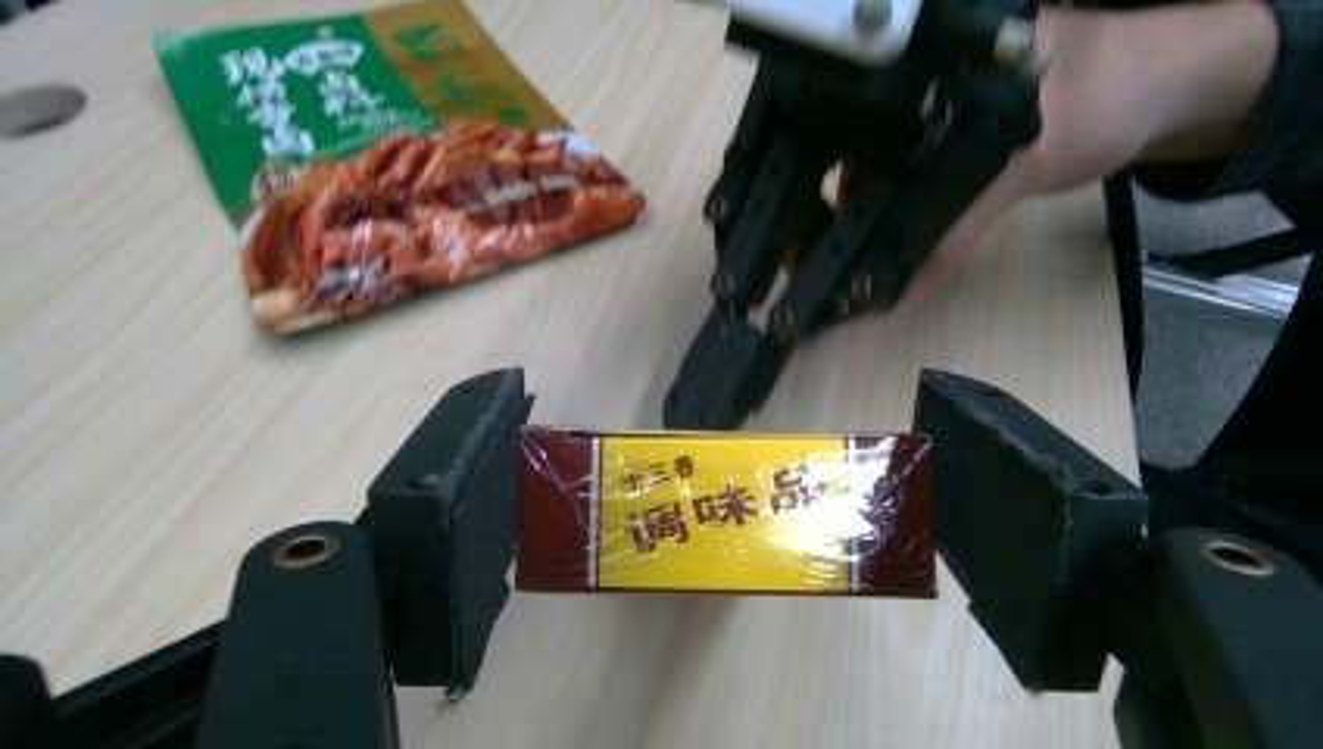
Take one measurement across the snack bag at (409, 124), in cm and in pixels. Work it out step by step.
Real span ~ 15.8 cm
Endpoints: (215, 190), (532, 84)
Apparent span = sqrt((532 - 215)**2 + (190 - 84)**2) = 334 px
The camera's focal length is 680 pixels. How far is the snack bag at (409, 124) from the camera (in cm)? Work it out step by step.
Depth = focal length * real span / apparent span = 680 * 15.8 / 334 = 32.2 cm
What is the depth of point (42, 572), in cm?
19.5
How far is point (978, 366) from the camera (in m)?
0.256
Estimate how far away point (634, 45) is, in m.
0.391
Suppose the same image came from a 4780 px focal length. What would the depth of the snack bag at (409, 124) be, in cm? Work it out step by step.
Depth = focal length * real span / apparent span = 4780 * 15.8 / 334 = 226.1 cm
